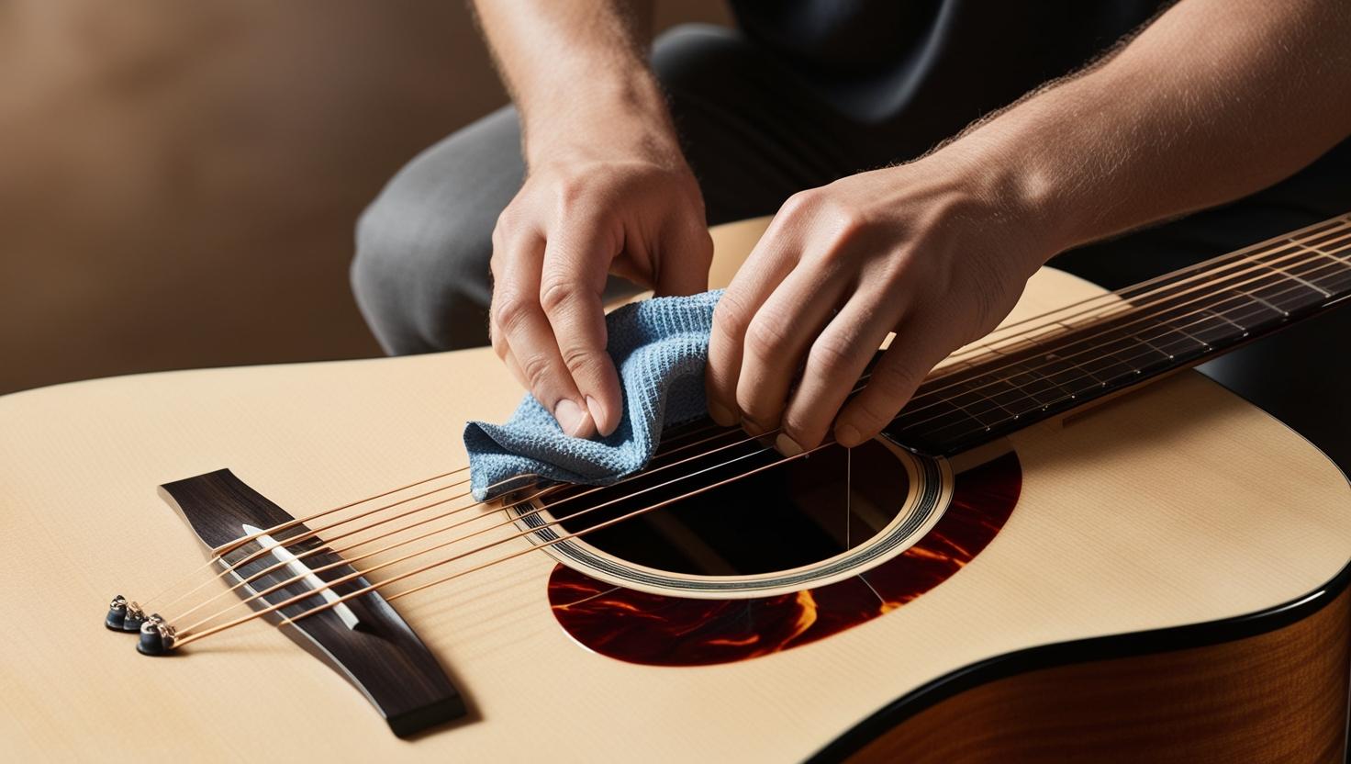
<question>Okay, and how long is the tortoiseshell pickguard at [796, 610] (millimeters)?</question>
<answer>177</answer>
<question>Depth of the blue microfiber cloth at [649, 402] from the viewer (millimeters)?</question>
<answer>734</answer>
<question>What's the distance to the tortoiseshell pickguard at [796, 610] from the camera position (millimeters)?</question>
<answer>675</answer>
